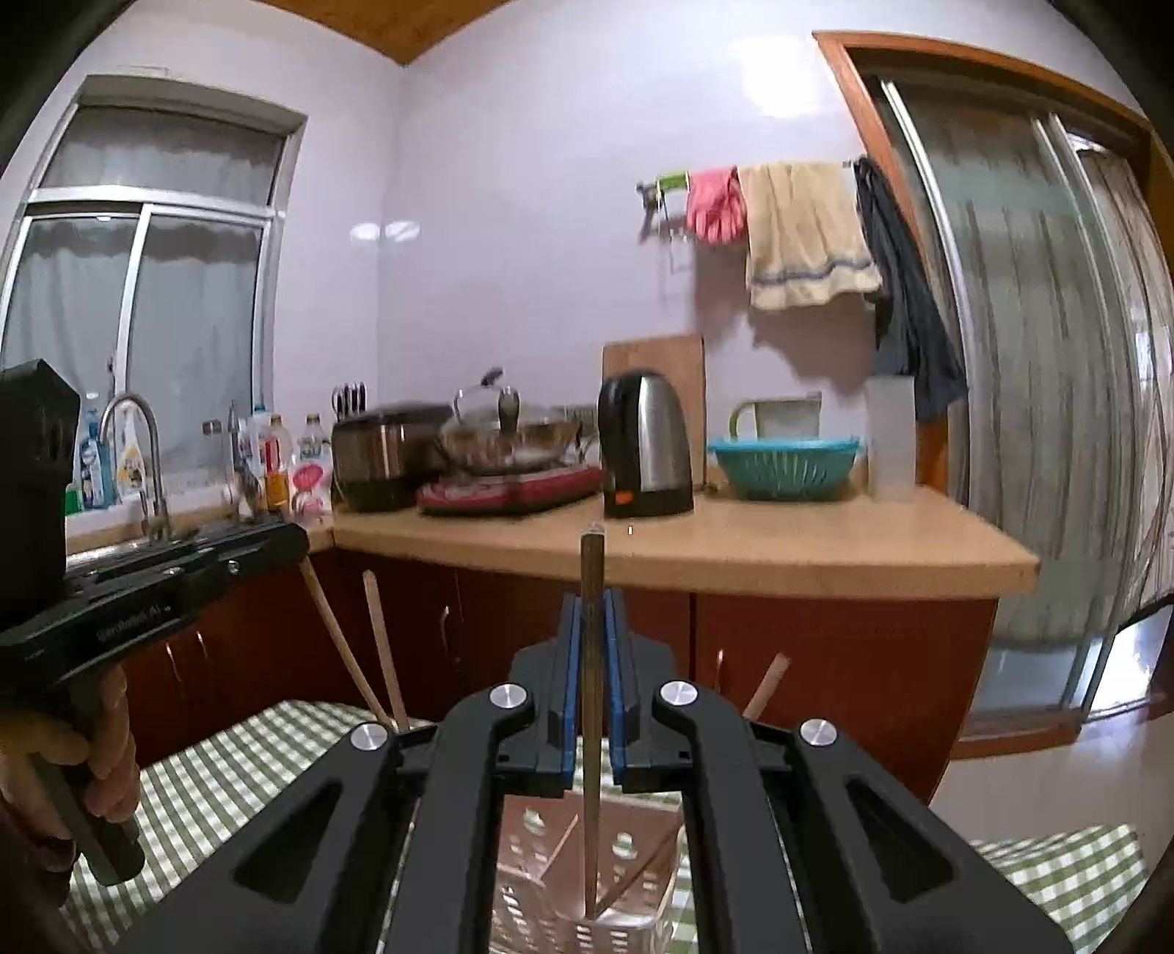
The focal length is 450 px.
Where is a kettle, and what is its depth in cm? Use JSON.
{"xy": [637, 415], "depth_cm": 65.4}
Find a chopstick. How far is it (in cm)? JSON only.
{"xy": [397, 710], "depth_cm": 23.5}
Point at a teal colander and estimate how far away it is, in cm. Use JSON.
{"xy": [760, 468], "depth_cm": 71.2}
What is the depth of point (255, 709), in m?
0.606
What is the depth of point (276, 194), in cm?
106.4
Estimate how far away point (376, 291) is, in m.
1.474
